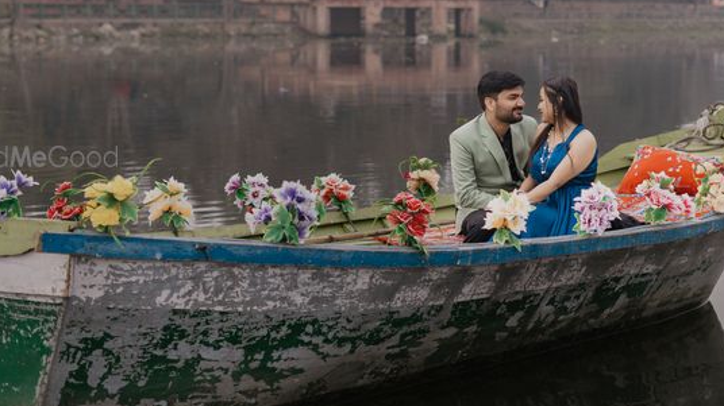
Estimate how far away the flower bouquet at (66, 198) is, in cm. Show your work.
Edges: (64, 181), (64, 221)
Real size ≈ 21.9 cm
Size in pixels = 221 − 181 = 40 px
Focal length ≈ 1300 px
Depth = focal length × real size ÷ size in pixels = 1300 × 21.9 ÷ 40 = 711.7 cm
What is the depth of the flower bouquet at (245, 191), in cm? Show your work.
Edges: (224, 188), (272, 188)
Real size ≈ 26.9 cm
Size in pixels = 272 − 224 = 48 px
Depth = focal length × real size ÷ size in pixels = 1300 × 26.9 ÷ 48 = 728.5 cm
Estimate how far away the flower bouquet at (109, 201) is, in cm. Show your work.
Edges: (116, 174), (115, 234)
Real size ≈ 27.4 cm
Size in pixels = √((116 − 115)² + (234 − 174)²) = 60 px
Depth = focal length × real size ÷ size in pixels = 1300 × 27.4 ÷ 60 = 593.7 cm
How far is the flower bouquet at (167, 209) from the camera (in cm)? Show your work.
Edges: (174, 177), (174, 234)
Real size ≈ 29.7 cm
Size in pixels = 234 − 177 = 57 px
Depth = focal length × real size ÷ size in pixels = 1300 × 29.7 ÷ 57 = 677.4 cm
